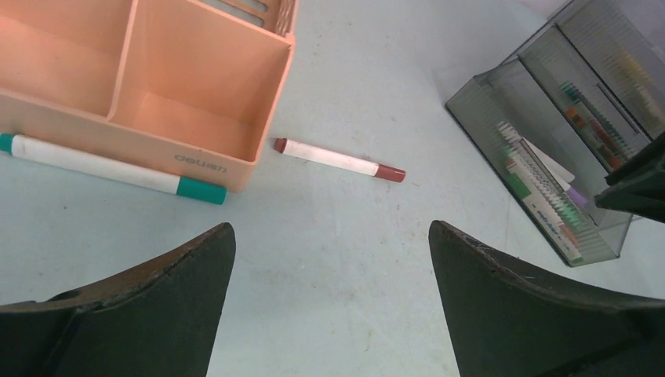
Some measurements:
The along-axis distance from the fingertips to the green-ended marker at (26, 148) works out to 5.5 centimetres.
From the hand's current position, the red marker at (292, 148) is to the left.
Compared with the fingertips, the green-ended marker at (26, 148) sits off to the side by 17.0 centimetres left.
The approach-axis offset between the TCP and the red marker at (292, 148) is 11.5 centimetres.
